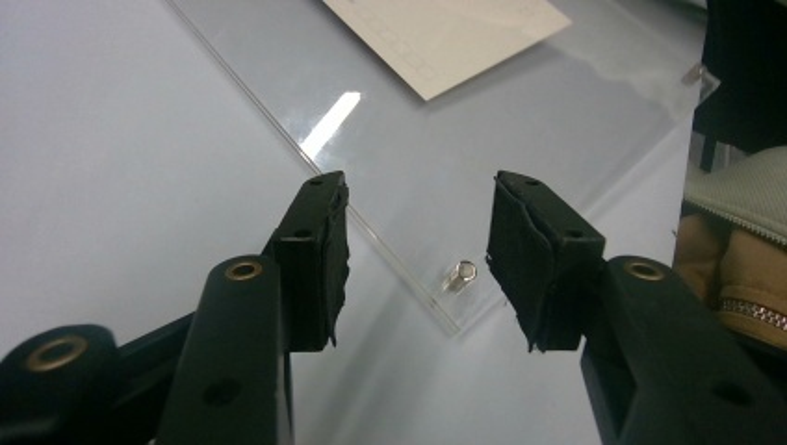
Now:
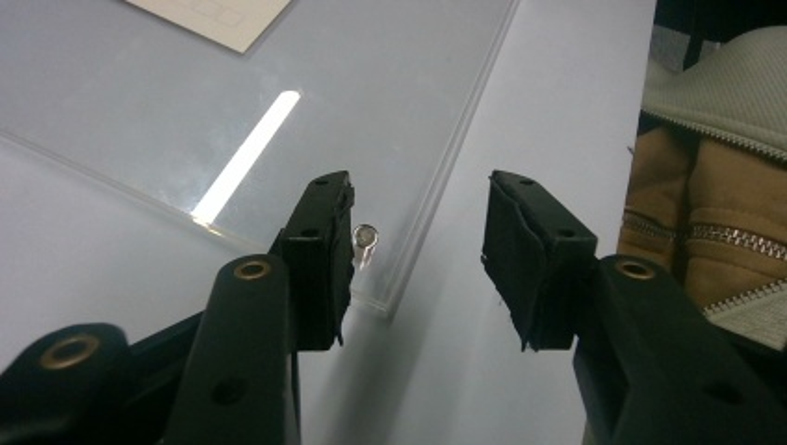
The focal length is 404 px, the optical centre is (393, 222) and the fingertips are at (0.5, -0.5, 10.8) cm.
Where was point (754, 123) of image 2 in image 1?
[780, 221]
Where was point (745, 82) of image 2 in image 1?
[772, 186]
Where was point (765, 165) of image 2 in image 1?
out of view
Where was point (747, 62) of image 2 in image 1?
[774, 170]
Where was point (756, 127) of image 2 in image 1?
[782, 224]
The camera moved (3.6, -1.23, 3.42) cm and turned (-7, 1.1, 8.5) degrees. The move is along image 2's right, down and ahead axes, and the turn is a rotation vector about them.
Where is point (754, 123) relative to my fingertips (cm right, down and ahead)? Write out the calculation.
Match in image 1: (780, 221)
Lens distortion: small
Corrected for the turn = (780, 221) rotated by (7, -1.1, -8.5) degrees = (764, 115)
Shift in x = 764 - 754 = 10 px
Pixels from centre = 764 - 393 = 371 px
Depth = (focal length * move right - pixels from centre * move ahead) / shift = (404 * 3.6 - 371 * 3.42) / 10 = (1454.4 - 1268.82) / 10 = 185.58 / 10 = 18.6 cm
Right of the camera ≈ 16.7 cm
Down from the camera ≈ -4.7 cm
Offset = (right, down, depth) - fingertips = (16.7, -4.7, 18.6) - (0.5, -0.5, 10.8) = (16.2, -4.2, 7.8) cm
Between the fingers? no
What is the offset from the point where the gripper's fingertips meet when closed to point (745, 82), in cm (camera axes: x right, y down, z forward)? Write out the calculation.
Match in image 1: (772, 186)
Lens distortion: small
Corrected for the turn = (772, 186) rotated by (7, -1.1, -8.5) degrees = (754, 81)
Shift in x = 754 - 745 = 9 px, too small to triangulate
Estimated depth ≈ 20.2 cm
Right of the camera ≈ 17.8 cm
Down from the camera ≈ -7.1 cm
Offset = (right, down, depth) - fingertips = (17.8, -7.1, 20.2) - (0.5, -0.5, 10.8) = (17.3, -6.6, 9.4) cm
Between the fingers? no
